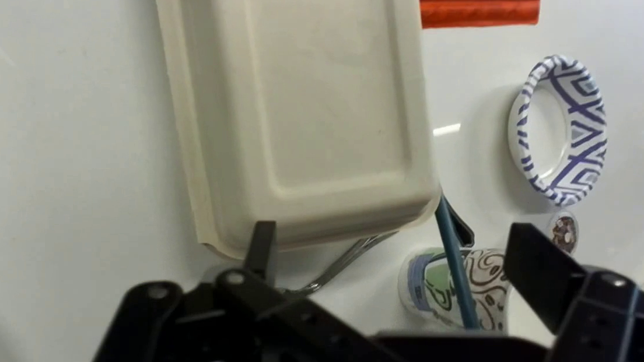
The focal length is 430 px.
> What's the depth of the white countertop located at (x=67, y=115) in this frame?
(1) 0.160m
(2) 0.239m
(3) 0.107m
(2)
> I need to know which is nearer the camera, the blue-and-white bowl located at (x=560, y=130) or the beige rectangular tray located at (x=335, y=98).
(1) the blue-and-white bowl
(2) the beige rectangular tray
(2)
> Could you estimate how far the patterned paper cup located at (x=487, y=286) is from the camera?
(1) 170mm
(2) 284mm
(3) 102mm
(2)
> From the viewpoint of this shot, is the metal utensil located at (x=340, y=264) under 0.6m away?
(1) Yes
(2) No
(1)
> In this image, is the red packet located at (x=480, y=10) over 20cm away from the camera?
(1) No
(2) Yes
(2)
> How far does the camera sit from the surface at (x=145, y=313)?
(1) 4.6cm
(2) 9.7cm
(2)
